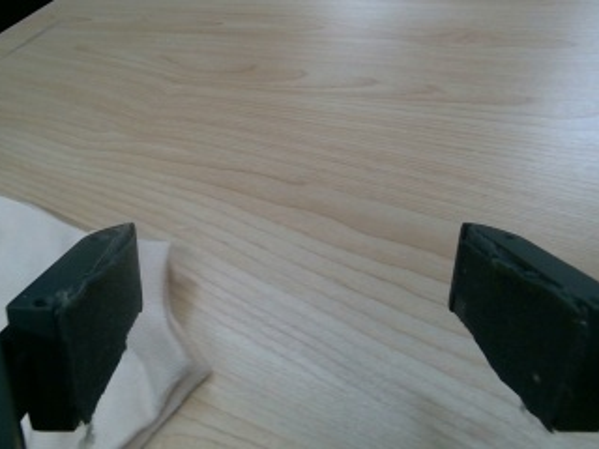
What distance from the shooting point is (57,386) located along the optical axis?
0.206 ft

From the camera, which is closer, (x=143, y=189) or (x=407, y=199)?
(x=407, y=199)

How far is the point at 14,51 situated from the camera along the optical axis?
40.7 centimetres

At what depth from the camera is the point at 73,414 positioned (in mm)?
65

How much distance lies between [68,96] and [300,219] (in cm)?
25.0

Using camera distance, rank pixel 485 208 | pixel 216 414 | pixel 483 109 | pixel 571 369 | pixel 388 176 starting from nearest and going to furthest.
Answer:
pixel 571 369 → pixel 216 414 → pixel 485 208 → pixel 388 176 → pixel 483 109

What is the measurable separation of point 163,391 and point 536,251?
0.412 feet

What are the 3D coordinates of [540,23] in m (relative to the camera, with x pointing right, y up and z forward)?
(0.150, 0.127, 0.268)

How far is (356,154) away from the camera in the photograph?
0.22 meters

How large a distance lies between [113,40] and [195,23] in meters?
0.08

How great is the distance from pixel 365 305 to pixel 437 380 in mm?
36

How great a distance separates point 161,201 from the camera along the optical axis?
8.58 inches

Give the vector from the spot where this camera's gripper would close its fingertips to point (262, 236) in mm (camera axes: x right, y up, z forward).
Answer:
(-16, 1, 78)

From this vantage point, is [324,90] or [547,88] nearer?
[547,88]

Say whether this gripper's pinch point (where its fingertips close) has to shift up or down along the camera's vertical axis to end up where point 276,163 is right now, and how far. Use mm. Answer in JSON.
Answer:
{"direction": "up", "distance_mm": 40}

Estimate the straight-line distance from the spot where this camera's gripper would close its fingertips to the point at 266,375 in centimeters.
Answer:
6.1

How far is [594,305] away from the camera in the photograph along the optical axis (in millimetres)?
64

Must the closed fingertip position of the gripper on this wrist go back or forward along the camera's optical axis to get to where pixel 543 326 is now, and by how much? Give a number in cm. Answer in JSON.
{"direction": "back", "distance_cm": 4.1}

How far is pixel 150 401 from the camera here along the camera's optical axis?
0.14m

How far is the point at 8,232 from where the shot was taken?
0.21 meters

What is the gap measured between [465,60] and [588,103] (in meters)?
0.07

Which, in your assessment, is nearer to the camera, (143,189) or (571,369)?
(571,369)

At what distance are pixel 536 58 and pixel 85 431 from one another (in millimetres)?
292

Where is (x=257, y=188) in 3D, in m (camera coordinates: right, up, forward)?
(-0.022, 0.019, 0.212)

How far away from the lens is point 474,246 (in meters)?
0.09

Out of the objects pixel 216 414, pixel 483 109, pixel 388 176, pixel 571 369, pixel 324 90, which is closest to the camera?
pixel 571 369

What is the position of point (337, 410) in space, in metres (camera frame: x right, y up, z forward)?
(0.013, -0.062, 0.138)
